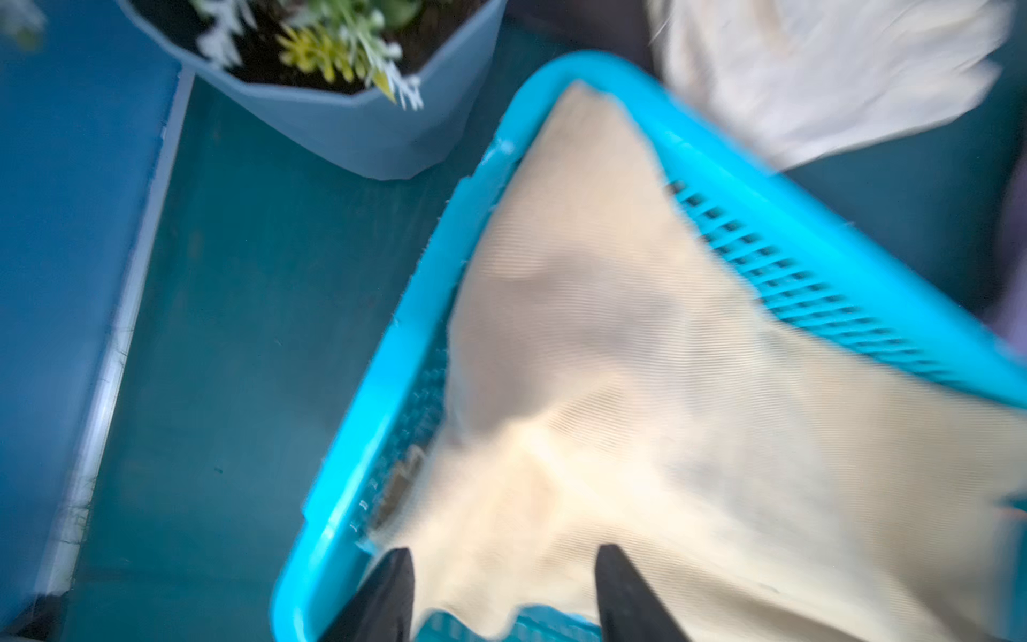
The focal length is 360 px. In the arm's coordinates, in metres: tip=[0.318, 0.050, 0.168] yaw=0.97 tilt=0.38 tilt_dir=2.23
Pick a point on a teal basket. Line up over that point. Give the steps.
Teal basket: pixel (829, 282)
Where the gripper would land: (481, 387)
Gap right in the image ≈ 0.159 m
Gap up in the image ≈ 0.064 m
Image right, in the arm's axes = (cos(yaw), sin(yaw)) = (cos(0.97), sin(0.97)) = (0.565, 0.825)
Image up, in the arm's axes = (-sin(yaw), cos(yaw)) = (-0.825, 0.565)
Move = gap right * image right + gap up * image up = 0.159 * (0.565, 0.825) + 0.064 * (-0.825, 0.565) = (0.037, 0.167) m
Goal = tip + move = (0.318, 0.050) + (0.037, 0.167) = (0.355, 0.217) m
Length of the move = sqrt(0.037^2 + 0.167^2) = 0.171 m
Lined up before the move (within 0.02 m)? 0.171 >= 0.02, so no
